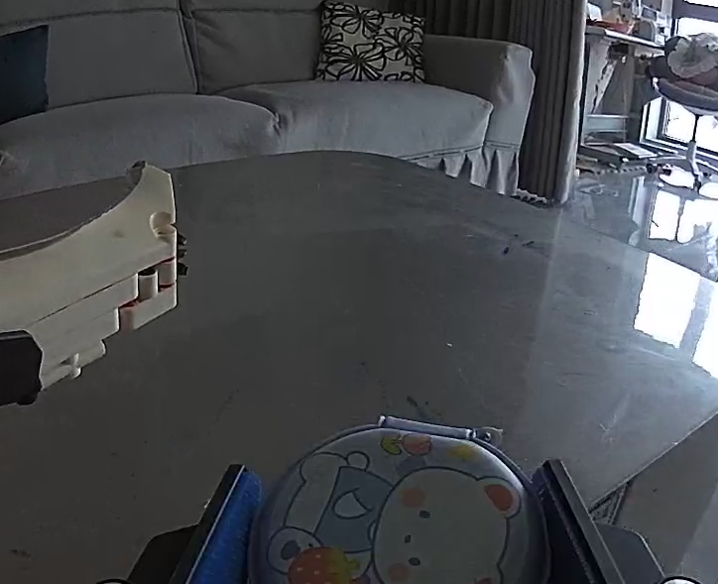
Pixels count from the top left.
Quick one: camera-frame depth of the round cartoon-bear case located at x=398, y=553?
~0.3 ft
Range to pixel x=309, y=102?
~5.2 ft
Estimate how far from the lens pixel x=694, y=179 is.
~9.2 ft
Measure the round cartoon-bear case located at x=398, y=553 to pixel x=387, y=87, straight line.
~5.9 ft
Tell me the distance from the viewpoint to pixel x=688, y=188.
~9.0 ft
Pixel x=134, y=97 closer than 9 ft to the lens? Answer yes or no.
Yes
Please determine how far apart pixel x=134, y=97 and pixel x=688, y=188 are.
~8.4 ft
